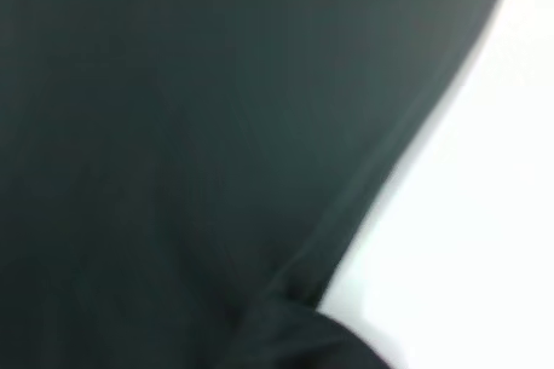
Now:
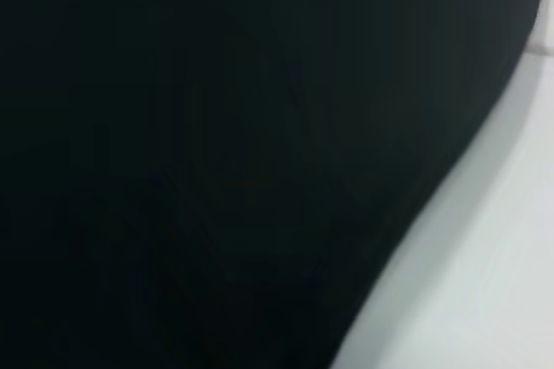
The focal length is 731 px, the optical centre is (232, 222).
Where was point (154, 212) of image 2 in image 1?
[162, 167]
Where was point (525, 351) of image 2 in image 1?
[504, 268]
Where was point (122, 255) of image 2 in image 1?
[135, 208]
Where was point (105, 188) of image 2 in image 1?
[117, 148]
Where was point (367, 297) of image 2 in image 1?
[358, 229]
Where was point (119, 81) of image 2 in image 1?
[124, 49]
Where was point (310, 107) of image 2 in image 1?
[301, 59]
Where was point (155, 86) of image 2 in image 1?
[157, 51]
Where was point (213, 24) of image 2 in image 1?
out of view
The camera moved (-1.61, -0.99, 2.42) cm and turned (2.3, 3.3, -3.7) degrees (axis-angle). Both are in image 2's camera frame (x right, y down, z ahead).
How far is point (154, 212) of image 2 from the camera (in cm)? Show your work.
In image 1: (162, 167)
Lens distortion: small
With the camera's turn undone = (162, 167) rotated by (-2.3, -3.3, 3.7) degrees = (122, 190)
Shift in x = 122 − 154 = -32 px
Pixels from centre = 122 − 232 = -110 px
Depth = (focal length × move right − pixels from centre × move ahead) ÷ shift = (731 × (-1.61) − (-110) × 2.42) ÷ (-32) = (-1176.91 − (-266.2)) ÷ (-32) = -910.71 ÷ (-32) = 28.5 cm
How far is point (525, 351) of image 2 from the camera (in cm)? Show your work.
In image 1: (504, 268)
Lens distortion: small
With the camera's turn undone = (504, 268) rotated by (-2.3, -3.3, 3.7) degrees = (454, 312)
Shift in x = 454 − 525 = -71 px
Pixels from centre = 454 − 232 = 222 px
Depth = (focal length × move right − pixels from centre × move ahead) ÷ shift = (731 × (-1.61) − 222 × 2.42) ÷ (-71) = (-1176.91 − 537.24) ÷ (-71) = -1714.15 ÷ (-71) = 24.1 cm
